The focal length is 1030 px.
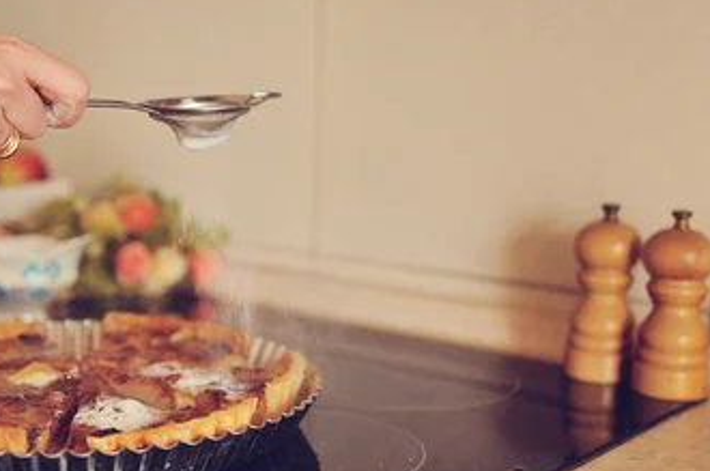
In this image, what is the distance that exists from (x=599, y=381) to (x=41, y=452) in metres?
0.54

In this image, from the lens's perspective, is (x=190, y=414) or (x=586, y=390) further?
(x=586, y=390)

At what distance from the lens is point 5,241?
123cm

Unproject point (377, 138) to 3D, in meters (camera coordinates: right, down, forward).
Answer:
(0.03, -0.11, 1.21)

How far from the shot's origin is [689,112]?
0.98 meters

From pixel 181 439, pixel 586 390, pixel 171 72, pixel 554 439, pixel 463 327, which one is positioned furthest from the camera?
pixel 171 72

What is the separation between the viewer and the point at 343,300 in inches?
48.6

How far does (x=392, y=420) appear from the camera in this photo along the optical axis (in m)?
0.86

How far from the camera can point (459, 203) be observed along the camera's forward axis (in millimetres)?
1151

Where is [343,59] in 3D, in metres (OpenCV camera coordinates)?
(-0.01, -0.21, 1.24)

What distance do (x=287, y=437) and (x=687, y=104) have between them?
49cm

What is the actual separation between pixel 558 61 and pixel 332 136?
0.31 m

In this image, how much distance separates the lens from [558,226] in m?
1.08

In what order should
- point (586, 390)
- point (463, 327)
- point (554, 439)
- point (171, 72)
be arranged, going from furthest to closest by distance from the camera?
point (171, 72) > point (463, 327) > point (586, 390) > point (554, 439)

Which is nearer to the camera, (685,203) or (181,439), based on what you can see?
(181,439)

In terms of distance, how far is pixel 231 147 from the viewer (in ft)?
4.50

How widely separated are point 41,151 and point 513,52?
880mm

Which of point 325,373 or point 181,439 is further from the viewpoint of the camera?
point 325,373

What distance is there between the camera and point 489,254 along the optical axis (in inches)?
44.7

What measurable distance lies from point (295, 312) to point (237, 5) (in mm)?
411

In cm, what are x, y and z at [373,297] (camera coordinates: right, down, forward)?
(2, 7, 121)

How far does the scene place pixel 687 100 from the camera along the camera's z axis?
0.98 m

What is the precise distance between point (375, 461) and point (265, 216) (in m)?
0.65
